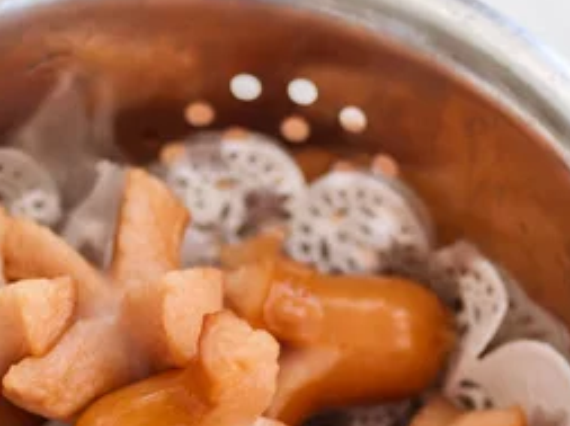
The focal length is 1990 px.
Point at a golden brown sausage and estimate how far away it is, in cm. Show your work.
Location: (339, 332)
Edges: (226, 287), (438, 370)
Span in pixels = √((438 − 226)² + (370 − 287)²) = 228 px
True span ≈ 3.6 cm
Depth = focal length × true span ÷ span in pixels = 1990 × 3.6 ÷ 228 = 31.4 cm
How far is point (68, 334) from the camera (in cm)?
30.1
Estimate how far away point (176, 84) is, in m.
0.318
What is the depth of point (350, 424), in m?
0.330
